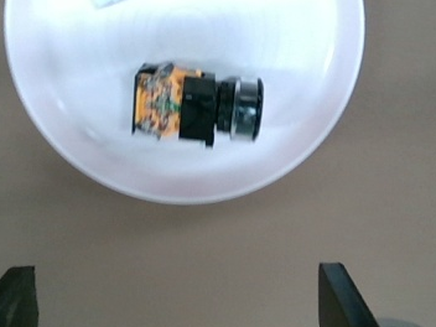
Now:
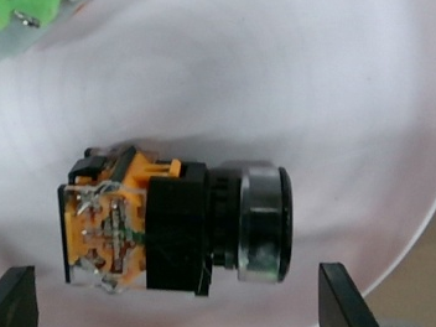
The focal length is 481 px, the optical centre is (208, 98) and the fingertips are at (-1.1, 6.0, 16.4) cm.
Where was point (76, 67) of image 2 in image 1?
[144, 13]
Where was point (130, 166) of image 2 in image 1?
[173, 69]
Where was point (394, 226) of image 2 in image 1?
[323, 110]
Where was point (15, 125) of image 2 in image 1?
[102, 46]
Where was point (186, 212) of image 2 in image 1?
[206, 94]
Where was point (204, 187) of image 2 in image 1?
[215, 84]
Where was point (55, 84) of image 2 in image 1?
[129, 22]
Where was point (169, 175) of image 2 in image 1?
[195, 75]
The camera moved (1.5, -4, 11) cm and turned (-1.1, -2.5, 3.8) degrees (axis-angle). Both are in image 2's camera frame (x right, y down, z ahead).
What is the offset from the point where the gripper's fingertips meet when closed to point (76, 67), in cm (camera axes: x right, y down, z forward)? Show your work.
Same point in image 1: (144, 13)
Lens distortion: small
With the camera's turn undone = (144, 13) rotated by (1.1, 2.5, -3.8) degrees = (159, 8)
Shift in x = 159 - 76 = 83 px
Pixels from centre = 159 - 208 = -49 px
Depth = (focal length · move right - pixels from centre · move ahead) / shift = (481 · 1.5 - (-49) · 11) / 83 = (721.5 - (-539)) / 83 = 1260.5 / 83 = 15.2 cm
Right of the camera = (x - centre x) · depth / focal length = (76 - 208) · 15.2 / 481 = -4.2 cm
Down from the camera = (y - centre y) · depth / focal length = (67 - 98) · 15.2 / 481 = -1.0 cm
Offset = (right, down, depth) - fingertips = (-4.2, -1.0, 15.2) - (-1.1, 6.0, 16.4) = (-3.1, -7.0, -1.2) cm
Would closing now pinch that exact spot? no
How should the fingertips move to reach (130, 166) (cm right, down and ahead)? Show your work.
Same point in image 1: (173, 69)
Lens distortion: small
With the camera's turn undone = (173, 69) rotated by (1.1, 2.5, -3.8) degrees = (192, 61)
Shift in y = 61 - 166 = -105 px
Pixels from centre = 61 - 98 = -37 px
Depth = (focal length · move down - pixels from centre · move ahead) / shift = (481 · (-4) - (-37) · 11) / (-105) = (-1924 - (-407)) / (-105) = -1517 / (-105) = 14.4 cm
Right of the camera = (x - centre x) · depth / focal length = (130 - 208) · 14.4 / 481 = -2.3 cm
Down from the camera = (y - centre y) · depth / focal length = (166 - 98) · 14.4 / 481 = 2.0 cm
Offset = (right, down, depth) - fingertips = (-2.3, 2.0, 14.4) - (-1.1, 6.0, 16.4) = (-1.2, -4.0, -2.0) cm
Would closing now pinch that exact spot? no
